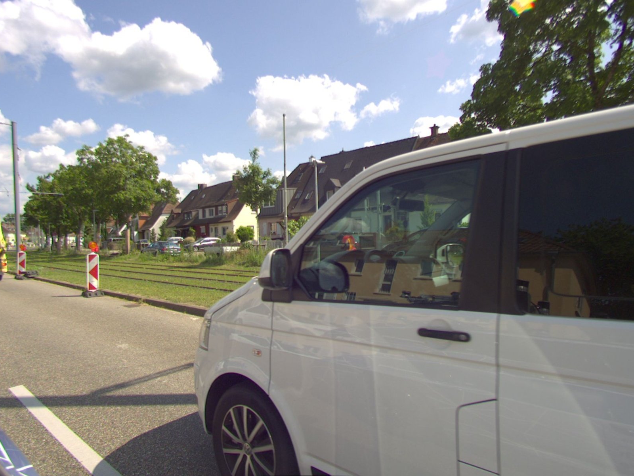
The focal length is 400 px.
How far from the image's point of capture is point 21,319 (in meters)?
7.83

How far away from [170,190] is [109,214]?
1339 cm

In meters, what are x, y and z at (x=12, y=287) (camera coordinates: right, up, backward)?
(-11.13, -1.75, -14.08)

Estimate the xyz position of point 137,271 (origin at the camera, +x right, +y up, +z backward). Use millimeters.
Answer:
(-10060, -1812, -21836)

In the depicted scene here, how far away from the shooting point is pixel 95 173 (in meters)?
34.1

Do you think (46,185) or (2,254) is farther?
(46,185)

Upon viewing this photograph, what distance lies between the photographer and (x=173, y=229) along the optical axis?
2411 inches

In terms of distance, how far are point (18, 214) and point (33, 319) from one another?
20.0m

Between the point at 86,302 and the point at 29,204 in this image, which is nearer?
the point at 86,302

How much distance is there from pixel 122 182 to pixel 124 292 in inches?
1048

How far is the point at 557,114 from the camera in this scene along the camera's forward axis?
1.40 meters

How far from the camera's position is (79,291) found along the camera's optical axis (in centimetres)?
1258

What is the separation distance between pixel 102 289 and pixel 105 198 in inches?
1171

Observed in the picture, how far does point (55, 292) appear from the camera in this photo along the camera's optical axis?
40.4ft

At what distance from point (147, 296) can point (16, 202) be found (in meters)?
19.2

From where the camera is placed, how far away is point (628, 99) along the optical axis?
1.32 m

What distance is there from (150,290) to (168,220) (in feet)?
190

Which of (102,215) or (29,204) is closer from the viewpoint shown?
(102,215)

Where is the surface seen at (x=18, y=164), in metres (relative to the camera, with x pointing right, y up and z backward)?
(-18.16, 4.35, -23.47)

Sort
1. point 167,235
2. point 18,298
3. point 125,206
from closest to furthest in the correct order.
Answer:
point 18,298 < point 125,206 < point 167,235

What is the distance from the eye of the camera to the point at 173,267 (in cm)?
2417

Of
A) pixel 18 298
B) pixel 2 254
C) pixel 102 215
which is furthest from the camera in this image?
pixel 102 215

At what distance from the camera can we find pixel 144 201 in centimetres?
3439
